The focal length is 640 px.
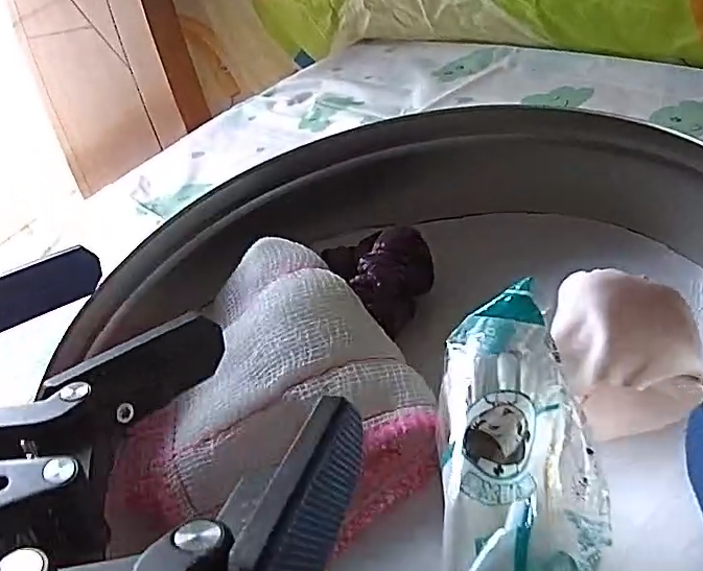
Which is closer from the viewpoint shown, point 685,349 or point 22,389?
point 685,349

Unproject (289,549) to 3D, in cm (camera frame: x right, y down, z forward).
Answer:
(-1.0, 3.7, 8.7)

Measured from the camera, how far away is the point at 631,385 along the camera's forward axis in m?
0.17

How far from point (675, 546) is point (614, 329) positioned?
69 millimetres

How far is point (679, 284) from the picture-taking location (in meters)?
0.24

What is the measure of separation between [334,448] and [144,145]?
3.227ft

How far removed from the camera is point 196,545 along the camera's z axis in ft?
0.27

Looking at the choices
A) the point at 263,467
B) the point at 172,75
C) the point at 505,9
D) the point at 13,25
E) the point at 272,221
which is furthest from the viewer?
the point at 13,25

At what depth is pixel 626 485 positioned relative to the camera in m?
0.18

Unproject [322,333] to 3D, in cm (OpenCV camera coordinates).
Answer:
(-1.0, 1.7, 22.3)

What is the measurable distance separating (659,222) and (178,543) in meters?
0.24

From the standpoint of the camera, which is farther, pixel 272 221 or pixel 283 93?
pixel 283 93

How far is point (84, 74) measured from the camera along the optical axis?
1.03m

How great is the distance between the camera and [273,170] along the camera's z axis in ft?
0.96

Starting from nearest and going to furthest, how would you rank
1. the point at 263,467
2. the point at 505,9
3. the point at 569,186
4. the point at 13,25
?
the point at 263,467
the point at 569,186
the point at 505,9
the point at 13,25

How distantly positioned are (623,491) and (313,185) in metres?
0.20

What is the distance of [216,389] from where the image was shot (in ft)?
0.74

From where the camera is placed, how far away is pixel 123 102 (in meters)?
0.97

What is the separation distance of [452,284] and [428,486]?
0.10m

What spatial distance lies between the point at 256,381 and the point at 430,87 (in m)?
0.35

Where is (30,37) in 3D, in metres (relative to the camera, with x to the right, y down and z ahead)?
(-0.711, -0.489, 1.167)

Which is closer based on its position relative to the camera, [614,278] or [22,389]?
[614,278]

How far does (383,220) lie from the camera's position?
1.052 ft
